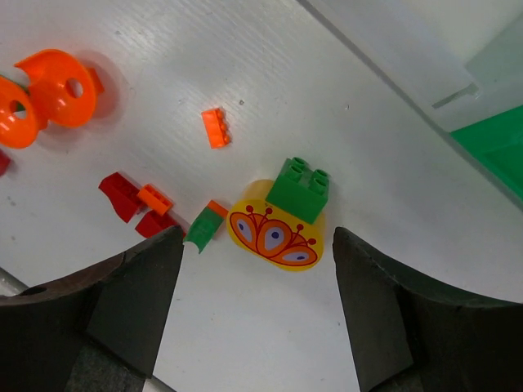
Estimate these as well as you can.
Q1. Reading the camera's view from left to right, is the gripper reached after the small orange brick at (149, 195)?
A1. yes

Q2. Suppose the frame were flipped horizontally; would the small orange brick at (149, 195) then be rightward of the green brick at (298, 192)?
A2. yes

